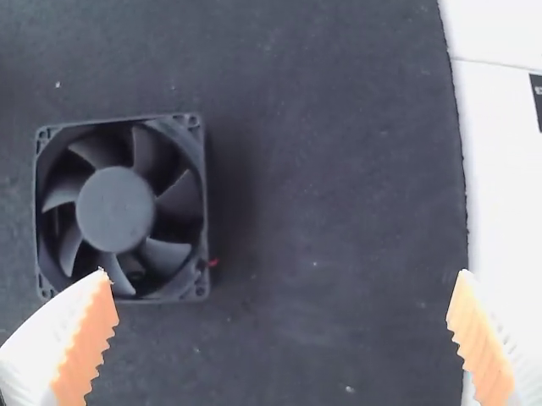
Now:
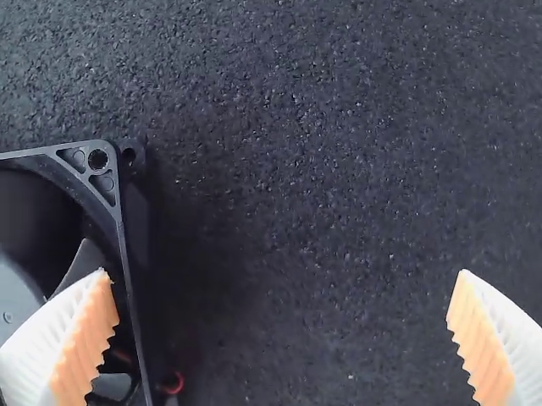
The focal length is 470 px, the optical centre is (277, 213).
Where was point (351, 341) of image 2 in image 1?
[314, 237]
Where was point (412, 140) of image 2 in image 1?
[340, 127]
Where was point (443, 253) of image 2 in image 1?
[362, 187]
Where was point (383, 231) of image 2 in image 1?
[327, 174]
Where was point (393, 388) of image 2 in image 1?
[343, 272]
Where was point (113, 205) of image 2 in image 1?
[197, 142]
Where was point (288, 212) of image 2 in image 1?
[277, 163]
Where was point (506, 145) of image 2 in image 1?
[396, 129]
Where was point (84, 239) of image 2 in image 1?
[177, 164]
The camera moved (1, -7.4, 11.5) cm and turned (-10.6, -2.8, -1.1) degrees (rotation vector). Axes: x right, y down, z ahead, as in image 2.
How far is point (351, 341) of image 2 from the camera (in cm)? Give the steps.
Match in image 1: (314, 237)
Lens distortion: too large to triangulate
Estimated depth ≈ 14.0 cm
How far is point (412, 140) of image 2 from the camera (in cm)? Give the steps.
Match in image 1: (340, 127)
Lens distortion: too large to triangulate
Estimated depth ≈ 13.1 cm
